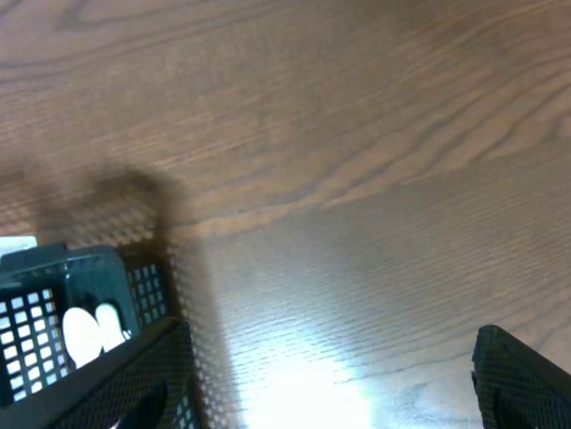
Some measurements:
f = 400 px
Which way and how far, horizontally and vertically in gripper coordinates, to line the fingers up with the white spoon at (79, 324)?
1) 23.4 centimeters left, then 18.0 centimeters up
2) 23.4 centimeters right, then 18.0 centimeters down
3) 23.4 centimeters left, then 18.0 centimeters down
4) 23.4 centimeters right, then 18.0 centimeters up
3)

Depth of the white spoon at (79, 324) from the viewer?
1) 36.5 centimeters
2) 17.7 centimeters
1)

